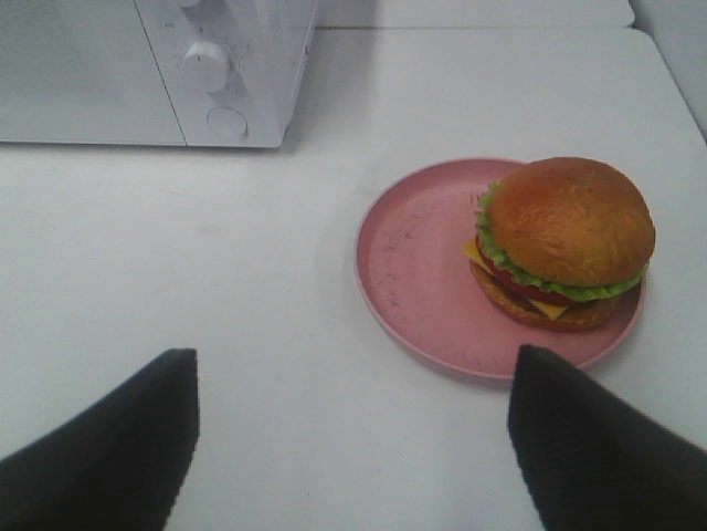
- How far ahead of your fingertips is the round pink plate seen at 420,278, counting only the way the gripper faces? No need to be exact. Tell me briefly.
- 29 cm ahead.
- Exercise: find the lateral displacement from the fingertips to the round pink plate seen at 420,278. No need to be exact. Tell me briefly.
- 6 cm to the right, roughly.
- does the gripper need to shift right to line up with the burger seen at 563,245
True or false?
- true
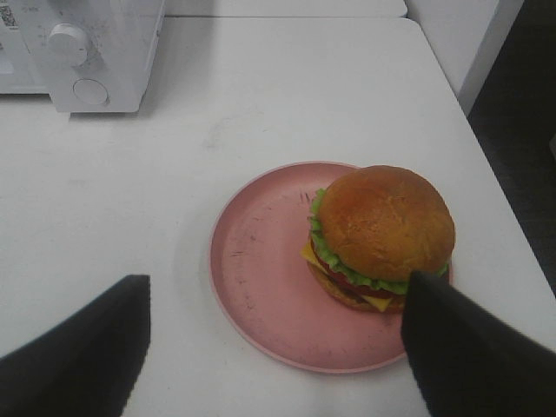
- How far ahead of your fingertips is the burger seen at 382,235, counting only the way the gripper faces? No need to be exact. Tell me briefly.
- 17 cm ahead.
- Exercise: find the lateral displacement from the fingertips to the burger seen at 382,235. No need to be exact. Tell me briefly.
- 8 cm to the right, roughly.
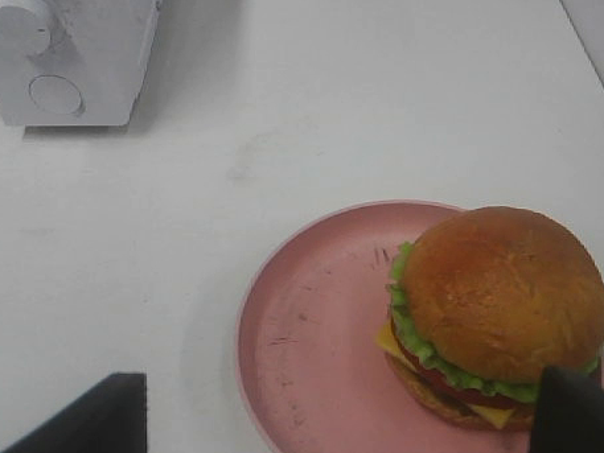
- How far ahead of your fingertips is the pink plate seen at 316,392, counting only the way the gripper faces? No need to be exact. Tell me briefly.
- 22 cm ahead.
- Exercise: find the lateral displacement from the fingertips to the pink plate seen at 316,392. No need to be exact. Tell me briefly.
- 1 cm to the left, roughly.
